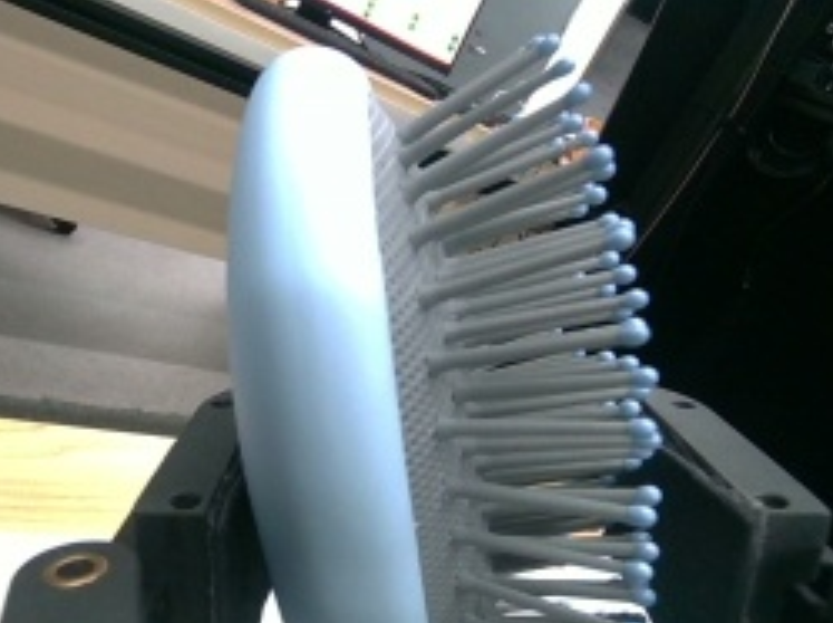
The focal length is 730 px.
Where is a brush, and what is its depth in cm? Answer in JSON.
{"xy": [403, 574], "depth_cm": 7.3}
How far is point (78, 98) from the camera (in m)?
1.130
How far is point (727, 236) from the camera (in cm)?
131.0
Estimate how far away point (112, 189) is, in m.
1.245
